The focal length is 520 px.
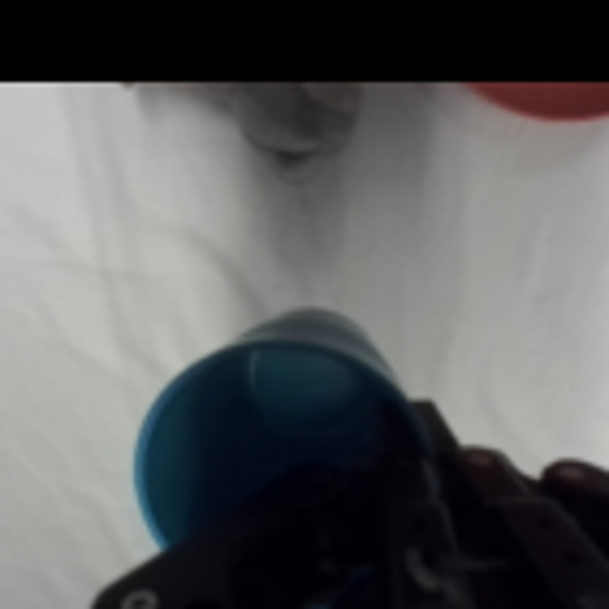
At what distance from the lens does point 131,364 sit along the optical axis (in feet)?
1.231

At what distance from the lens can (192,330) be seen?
368mm

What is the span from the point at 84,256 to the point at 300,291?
0.144 metres

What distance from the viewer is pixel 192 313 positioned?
364 millimetres

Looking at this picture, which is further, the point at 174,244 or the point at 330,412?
the point at 174,244

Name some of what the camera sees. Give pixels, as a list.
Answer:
- blue cup (256,438)

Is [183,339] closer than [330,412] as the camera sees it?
No

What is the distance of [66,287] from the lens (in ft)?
1.185

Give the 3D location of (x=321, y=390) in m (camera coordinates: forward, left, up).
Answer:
(0.204, -0.007, -0.034)

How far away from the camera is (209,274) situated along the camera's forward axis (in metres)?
0.357

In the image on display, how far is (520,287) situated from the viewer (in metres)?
0.355

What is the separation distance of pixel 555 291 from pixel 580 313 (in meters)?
0.026

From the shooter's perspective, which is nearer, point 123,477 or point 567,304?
point 567,304

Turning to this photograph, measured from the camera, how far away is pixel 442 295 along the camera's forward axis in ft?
1.173

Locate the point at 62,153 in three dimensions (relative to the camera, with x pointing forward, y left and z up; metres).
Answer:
(0.340, 0.149, 0.092)

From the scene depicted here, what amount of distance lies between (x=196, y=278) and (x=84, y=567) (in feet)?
0.890

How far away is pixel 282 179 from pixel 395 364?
148 millimetres

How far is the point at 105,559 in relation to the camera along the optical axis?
0.420m
